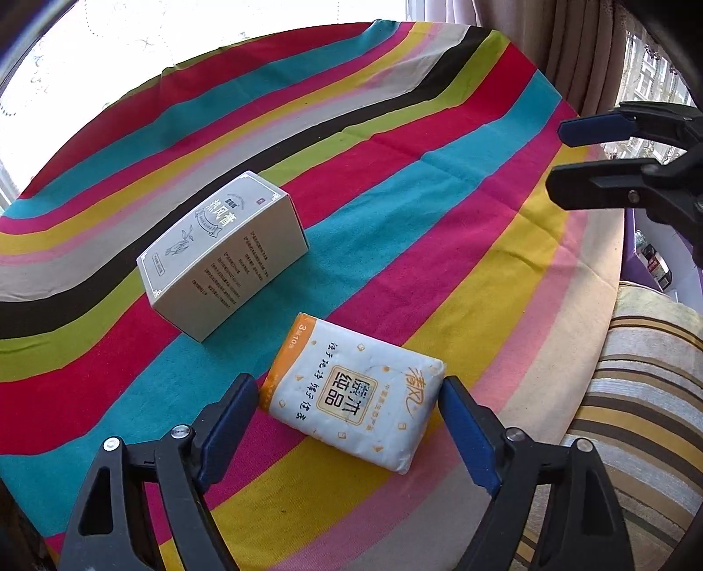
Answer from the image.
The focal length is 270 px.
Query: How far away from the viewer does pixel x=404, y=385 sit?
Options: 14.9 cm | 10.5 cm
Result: 10.5 cm
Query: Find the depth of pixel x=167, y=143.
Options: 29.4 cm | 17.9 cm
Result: 29.4 cm
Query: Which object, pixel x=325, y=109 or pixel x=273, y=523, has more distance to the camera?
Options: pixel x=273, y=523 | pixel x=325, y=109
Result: pixel x=325, y=109
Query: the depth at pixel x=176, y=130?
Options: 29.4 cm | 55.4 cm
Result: 29.4 cm
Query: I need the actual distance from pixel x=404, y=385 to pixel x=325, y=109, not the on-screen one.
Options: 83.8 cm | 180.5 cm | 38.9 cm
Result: 38.9 cm
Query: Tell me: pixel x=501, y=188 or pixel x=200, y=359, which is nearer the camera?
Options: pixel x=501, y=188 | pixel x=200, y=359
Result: pixel x=200, y=359
